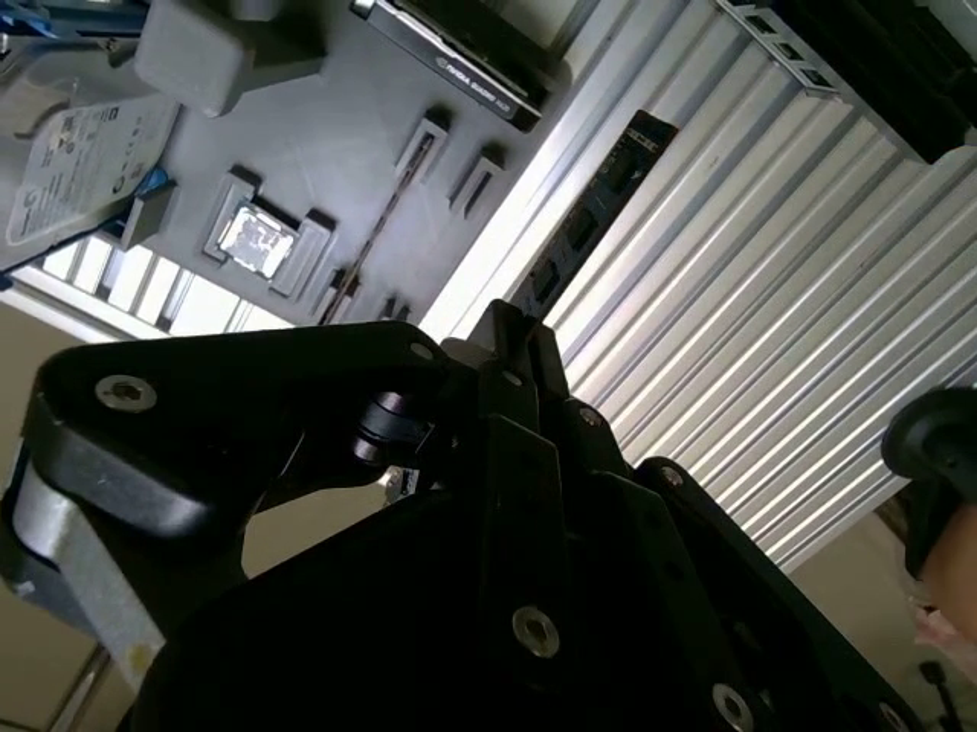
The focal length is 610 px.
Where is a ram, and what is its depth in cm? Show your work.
Location: (597, 200)
Opposite edges: (524, 308), (659, 119)
Size in the image = √((659 - 524)² + (308 - 119)²) = 232 px
Actual size ≈ 5.5 cm
Depth = focal length × actual size / size in the image = 610 × 5.5 / 232 = 14.5 cm
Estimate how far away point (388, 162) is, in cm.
33.7
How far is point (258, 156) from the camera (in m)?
0.33
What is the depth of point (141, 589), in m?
0.06
